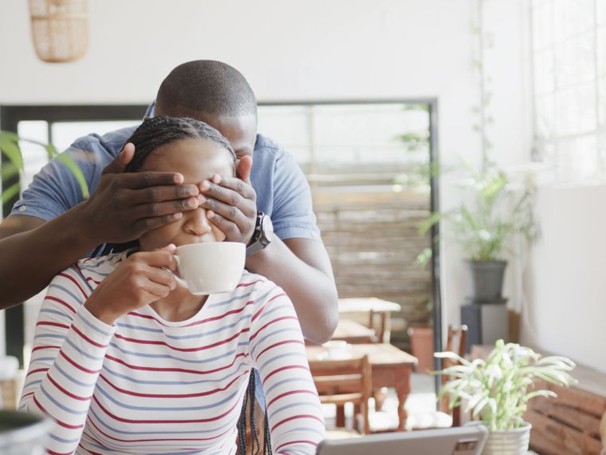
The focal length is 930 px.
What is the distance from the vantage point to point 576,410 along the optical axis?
4.26 m

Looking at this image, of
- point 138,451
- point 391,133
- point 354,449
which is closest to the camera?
point 354,449

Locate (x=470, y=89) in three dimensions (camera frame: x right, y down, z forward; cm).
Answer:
(110, -90, 604)

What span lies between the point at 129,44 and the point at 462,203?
234cm

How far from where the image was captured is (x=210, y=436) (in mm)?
1066

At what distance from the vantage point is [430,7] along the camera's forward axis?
597 centimetres

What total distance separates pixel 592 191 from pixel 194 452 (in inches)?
164

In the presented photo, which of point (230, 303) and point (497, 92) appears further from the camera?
point (497, 92)

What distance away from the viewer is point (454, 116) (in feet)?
19.8

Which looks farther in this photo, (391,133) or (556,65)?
(391,133)

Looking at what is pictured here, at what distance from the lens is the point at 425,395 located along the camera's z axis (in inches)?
270

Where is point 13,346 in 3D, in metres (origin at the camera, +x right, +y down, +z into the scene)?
(-1.81, 0.74, 5.86)

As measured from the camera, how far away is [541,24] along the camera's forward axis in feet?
19.1

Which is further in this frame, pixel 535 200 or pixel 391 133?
pixel 391 133

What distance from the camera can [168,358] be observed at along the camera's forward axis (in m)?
1.08

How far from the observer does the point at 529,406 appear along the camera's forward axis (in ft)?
15.6

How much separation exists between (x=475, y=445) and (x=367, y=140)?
796cm

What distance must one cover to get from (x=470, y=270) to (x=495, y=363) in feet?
7.11

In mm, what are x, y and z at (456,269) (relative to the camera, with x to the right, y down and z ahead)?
(1011, 276, 6080)

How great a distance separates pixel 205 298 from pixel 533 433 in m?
3.92

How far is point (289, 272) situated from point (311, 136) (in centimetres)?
722

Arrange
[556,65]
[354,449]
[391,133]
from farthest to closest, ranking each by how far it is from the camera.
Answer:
[391,133] > [556,65] > [354,449]

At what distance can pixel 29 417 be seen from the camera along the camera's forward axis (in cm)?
55
